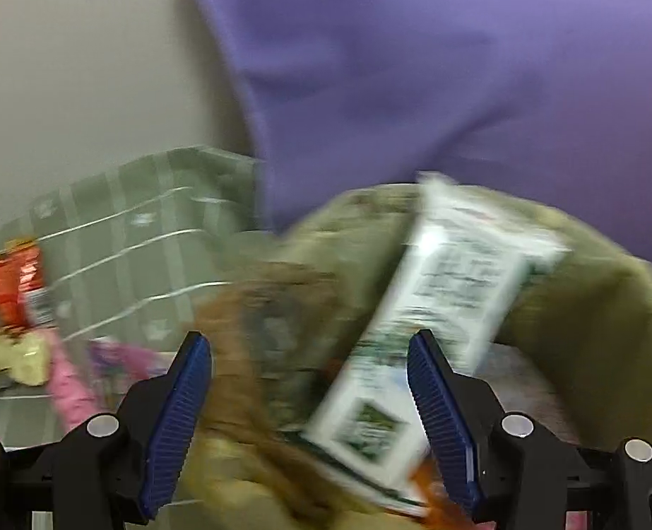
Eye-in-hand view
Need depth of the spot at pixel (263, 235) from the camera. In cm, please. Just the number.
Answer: 29.3
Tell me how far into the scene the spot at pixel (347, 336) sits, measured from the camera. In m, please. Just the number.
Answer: 0.231
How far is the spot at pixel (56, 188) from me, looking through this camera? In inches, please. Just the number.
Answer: 13.8
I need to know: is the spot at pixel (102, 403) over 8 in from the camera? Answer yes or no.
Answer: yes
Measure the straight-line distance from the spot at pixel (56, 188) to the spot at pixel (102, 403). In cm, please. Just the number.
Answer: 20.9
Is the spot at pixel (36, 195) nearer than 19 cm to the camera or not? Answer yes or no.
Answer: no
